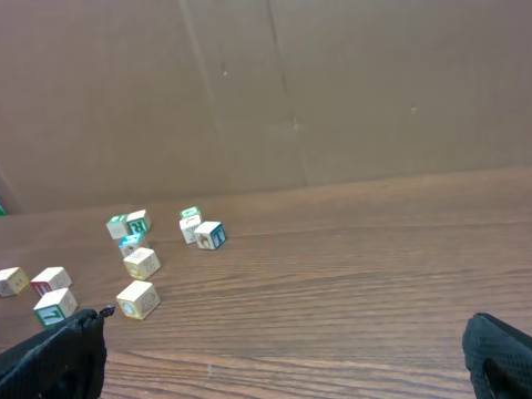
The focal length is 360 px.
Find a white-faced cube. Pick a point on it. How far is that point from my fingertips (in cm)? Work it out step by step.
Where the fingertips would meet: pixel (291, 330), depth ≈ 9.5 cm
White-faced cube: pixel (211, 237), depth ≈ 50.7 cm
Forward = object depth - fingertip depth = 50.7 - 9.5 = 41.2 cm
Right of the fingertips ≈ -11.5 cm
Down from the fingertips ≈ 2.1 cm
Distance = √(forward² + right² + down²) = √(41.2² + (-11.5)² + 2.1²) = 42.8 cm
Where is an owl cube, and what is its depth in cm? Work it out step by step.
Location: (136, 299)
Edge pixels: (128, 287), (150, 312)
Apparent size = √((150 - 128)² + (312 - 287)²) = 33 px
Actual size ≈ 3.8 cm
Depth = focal length · actual size / apparent size = 360 · 3.8 / 33 = 41.5 cm
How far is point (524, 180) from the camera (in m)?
0.51
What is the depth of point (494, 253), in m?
0.38
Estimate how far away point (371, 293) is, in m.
0.37
